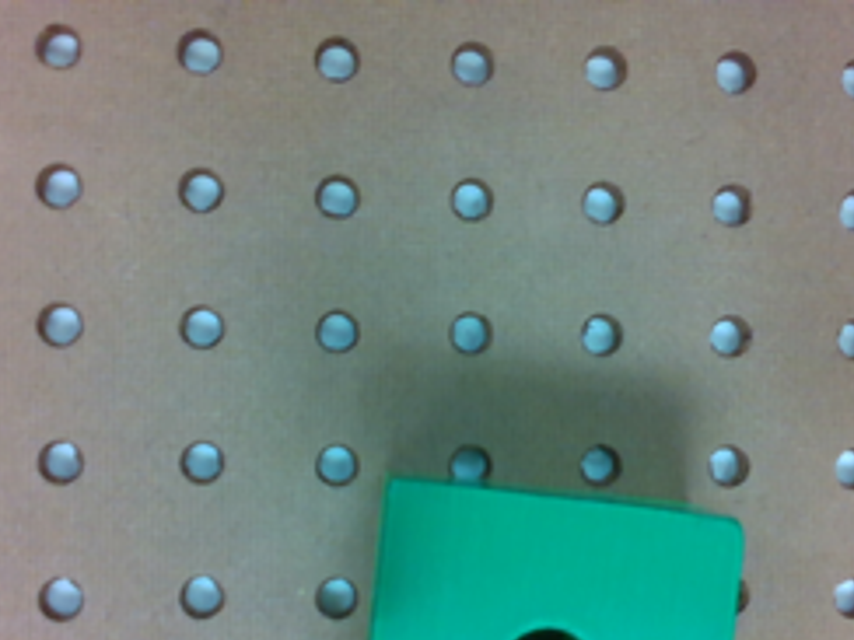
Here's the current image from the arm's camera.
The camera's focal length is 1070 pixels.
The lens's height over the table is 8.0 in.
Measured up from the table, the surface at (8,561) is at 0.0 in.
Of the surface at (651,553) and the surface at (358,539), the surface at (358,539) is lower.
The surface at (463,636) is 1.2 in above the table.
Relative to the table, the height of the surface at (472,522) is 1.2 in.
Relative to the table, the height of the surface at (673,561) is 1.2 in.
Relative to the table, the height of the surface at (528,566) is 1.2 in.
